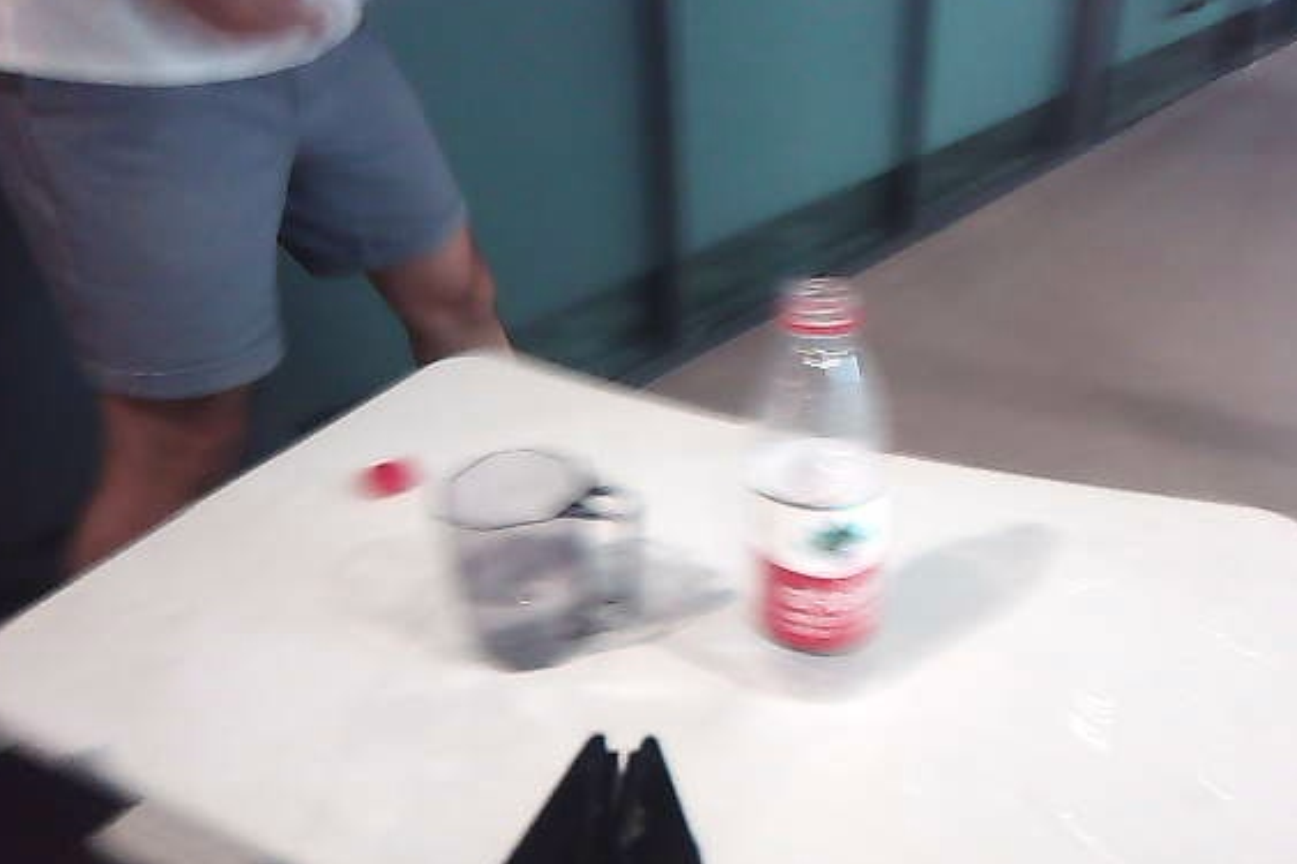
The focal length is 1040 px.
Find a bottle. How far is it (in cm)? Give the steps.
Location: (818, 526)
Edge pixels: (811, 279), (824, 650)
Span in pixels = √((824 − 811)² + (650 − 279)²) = 371 px
Real span ≈ 19.1 cm
Depth = focal length × real span / span in pixels = 1040 × 19.1 / 371 = 53.5 cm
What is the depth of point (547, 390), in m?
0.885
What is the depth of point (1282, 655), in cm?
57.7
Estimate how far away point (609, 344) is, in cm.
220.7
